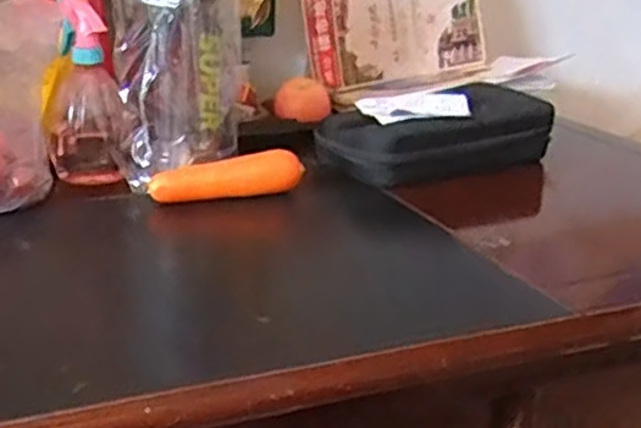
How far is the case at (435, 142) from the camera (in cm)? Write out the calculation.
Opposite edges: (316, 154), (554, 115)
True span ≈ 28.2 cm
Span in pixels = √((554 − 316)² + (154 − 115)²) = 241 px
Focal length ≈ 760 px
Depth = focal length × true span ÷ span in pixels = 760 × 28.2 ÷ 241 = 88.9 cm
